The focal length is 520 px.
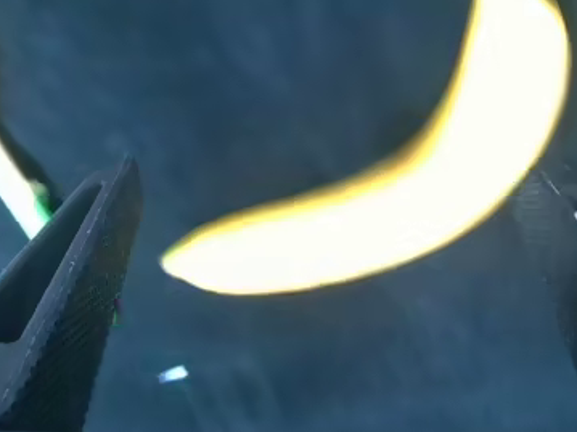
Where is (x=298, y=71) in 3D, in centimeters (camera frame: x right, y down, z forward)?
(0.4, -5.5, 19.9)

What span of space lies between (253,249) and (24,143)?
120 mm

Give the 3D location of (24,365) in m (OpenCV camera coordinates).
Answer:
(-0.037, 0.021, 0.073)

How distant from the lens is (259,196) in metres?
0.23

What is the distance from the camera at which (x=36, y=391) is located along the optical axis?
74mm

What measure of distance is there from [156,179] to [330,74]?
9.2cm

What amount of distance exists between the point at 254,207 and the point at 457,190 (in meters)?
0.09

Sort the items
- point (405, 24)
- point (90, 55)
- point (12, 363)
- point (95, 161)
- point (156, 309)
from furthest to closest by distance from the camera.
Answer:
point (156, 309), point (95, 161), point (90, 55), point (405, 24), point (12, 363)

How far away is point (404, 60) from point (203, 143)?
89mm

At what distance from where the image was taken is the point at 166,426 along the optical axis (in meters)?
0.31

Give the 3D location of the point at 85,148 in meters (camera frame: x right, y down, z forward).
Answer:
(-0.091, -0.030, 0.234)

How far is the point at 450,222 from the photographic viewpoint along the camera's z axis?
0.18 metres

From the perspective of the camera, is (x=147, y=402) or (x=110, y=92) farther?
(x=147, y=402)

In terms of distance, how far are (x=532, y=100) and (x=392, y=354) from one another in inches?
5.63

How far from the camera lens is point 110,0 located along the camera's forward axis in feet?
0.66

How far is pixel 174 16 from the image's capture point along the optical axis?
0.650 feet

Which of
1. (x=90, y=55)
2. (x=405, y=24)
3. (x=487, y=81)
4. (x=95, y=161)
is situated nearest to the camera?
(x=487, y=81)

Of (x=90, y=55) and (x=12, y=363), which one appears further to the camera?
(x=90, y=55)

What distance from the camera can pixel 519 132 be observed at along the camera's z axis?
166 millimetres

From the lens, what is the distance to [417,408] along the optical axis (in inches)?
10.62

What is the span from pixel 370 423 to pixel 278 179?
14.8 centimetres

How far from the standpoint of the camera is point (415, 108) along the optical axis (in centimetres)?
19.7

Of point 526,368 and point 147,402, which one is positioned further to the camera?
point 147,402
